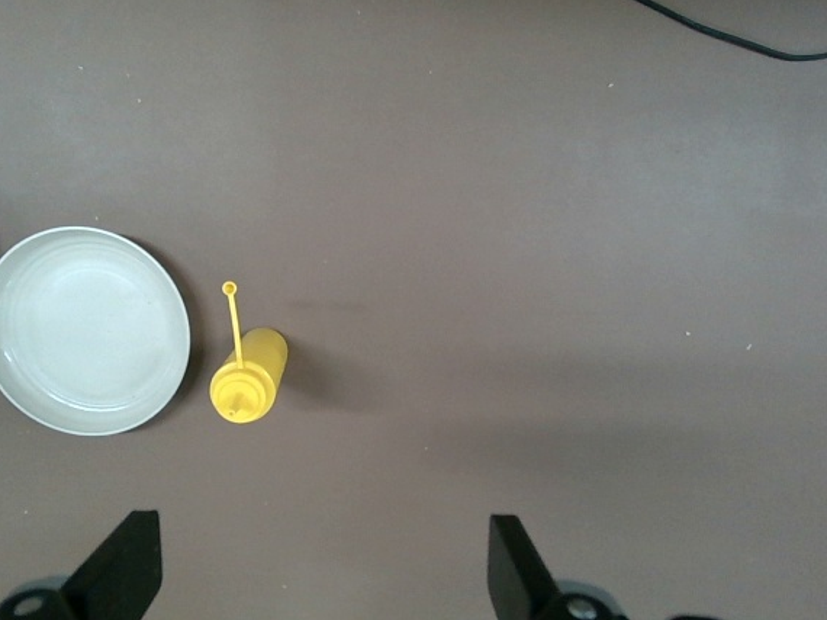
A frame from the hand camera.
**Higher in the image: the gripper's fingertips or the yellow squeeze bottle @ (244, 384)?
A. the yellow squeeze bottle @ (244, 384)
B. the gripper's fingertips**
A. the yellow squeeze bottle @ (244, 384)

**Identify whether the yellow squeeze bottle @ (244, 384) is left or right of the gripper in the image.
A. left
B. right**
A. left

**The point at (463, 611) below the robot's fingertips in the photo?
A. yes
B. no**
A. yes

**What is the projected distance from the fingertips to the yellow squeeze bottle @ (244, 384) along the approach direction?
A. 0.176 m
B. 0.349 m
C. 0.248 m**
C. 0.248 m

